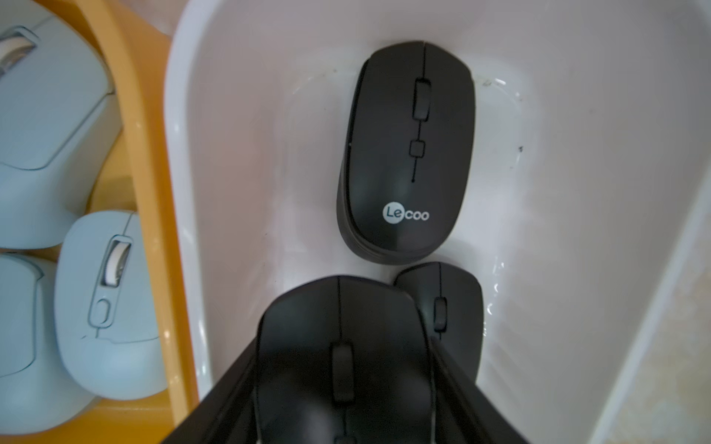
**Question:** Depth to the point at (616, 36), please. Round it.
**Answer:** 8 cm, roughly.

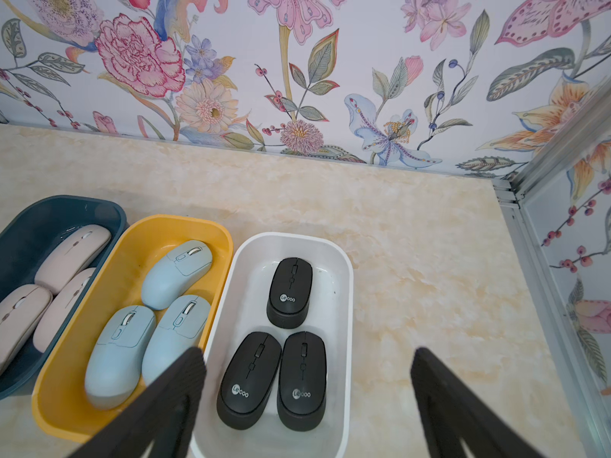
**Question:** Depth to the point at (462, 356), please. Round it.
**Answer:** 35 cm, roughly.

